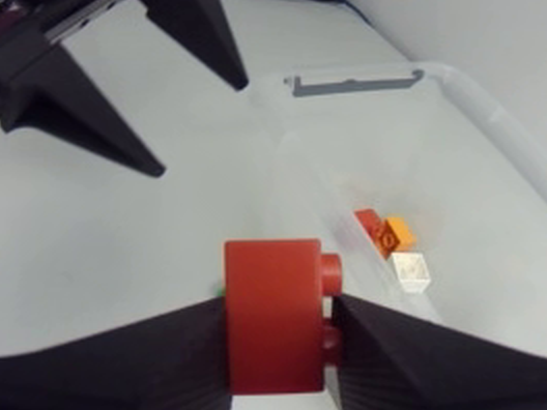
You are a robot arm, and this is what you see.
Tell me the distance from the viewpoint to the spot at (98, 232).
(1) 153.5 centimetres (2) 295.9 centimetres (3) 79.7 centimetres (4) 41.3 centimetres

4

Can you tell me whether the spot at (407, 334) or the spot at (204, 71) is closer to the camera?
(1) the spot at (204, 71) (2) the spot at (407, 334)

2

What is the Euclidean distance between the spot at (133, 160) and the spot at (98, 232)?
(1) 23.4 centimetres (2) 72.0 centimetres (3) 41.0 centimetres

1

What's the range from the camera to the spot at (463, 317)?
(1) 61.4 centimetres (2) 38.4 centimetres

2

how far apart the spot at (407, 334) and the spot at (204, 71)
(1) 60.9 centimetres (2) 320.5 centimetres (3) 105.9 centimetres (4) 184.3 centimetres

1

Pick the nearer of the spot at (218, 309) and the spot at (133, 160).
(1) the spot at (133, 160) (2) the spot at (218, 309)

2

